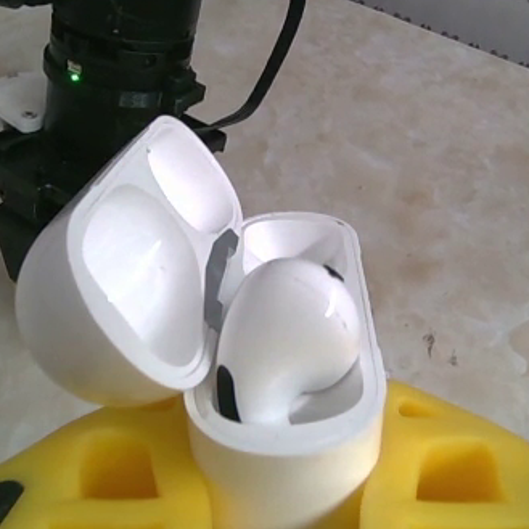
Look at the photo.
(1) Which side of the lid located at column 119, row 282 do I nudge, left or right, so it ends up farther from the middle of the image?
A. left
B. right
Solution: B
(2) To make the lid located at column 119, row 282 bump the white earbud located at column 290, row 330 by a sideways shove, should the shove go leftward or rightward, as the camera sees it?
A. leftward
B. rightward
Solution: B
